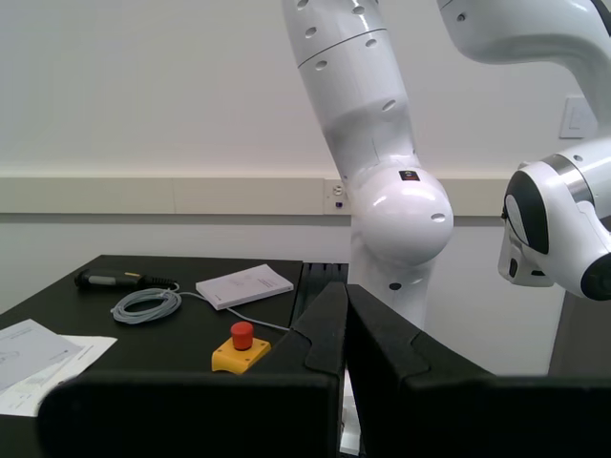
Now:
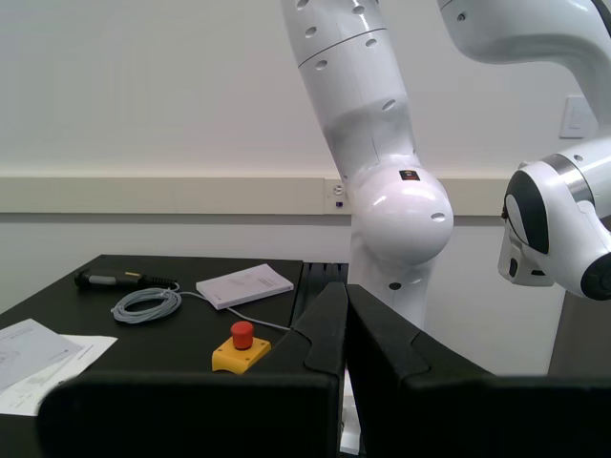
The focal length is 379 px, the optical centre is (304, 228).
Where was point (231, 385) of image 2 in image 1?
on the gripper
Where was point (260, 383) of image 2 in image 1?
on the gripper
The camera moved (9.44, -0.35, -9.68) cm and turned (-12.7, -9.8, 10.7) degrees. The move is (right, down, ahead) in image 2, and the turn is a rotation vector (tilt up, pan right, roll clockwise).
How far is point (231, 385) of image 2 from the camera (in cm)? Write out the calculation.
In image 1: it moves with the camera, so can't triangulate
Estimated depth ≈ 3.6 cm
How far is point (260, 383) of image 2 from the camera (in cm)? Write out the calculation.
In image 1: it moves with the camera, so can't triangulate
Estimated depth ≈ 3.7 cm
